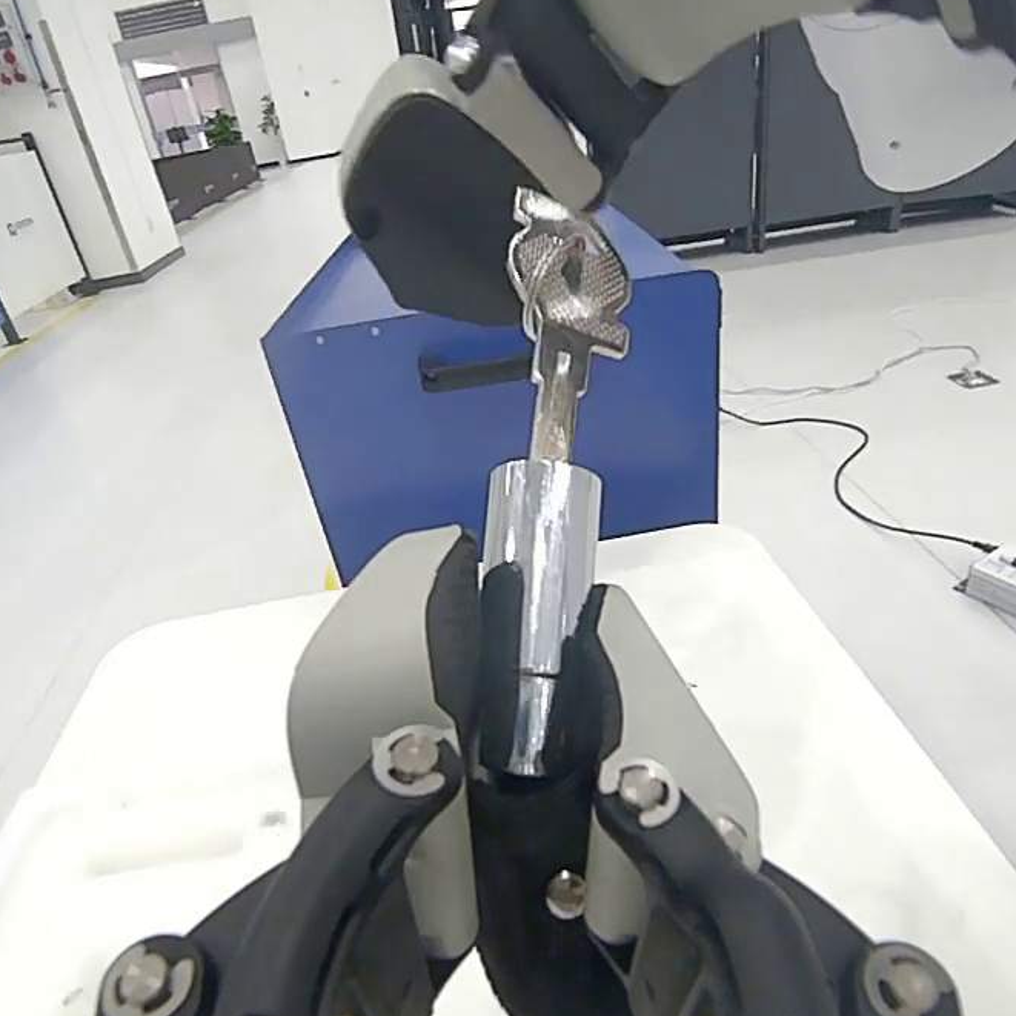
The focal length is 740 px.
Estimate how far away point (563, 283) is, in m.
0.127
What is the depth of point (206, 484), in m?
2.412
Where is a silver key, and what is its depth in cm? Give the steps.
Pixel: (571, 283)
Endpoints: (523, 327), (619, 316)
Apparent size = sqrt((619 - 523)^2 + (327 - 316)^2) = 97 px
Physical size: about 1.7 cm
Distance from the camera = focal length * physical size / apparent size = 740 * 1.7 / 97 = 13.0 cm
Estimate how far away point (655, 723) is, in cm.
9.6
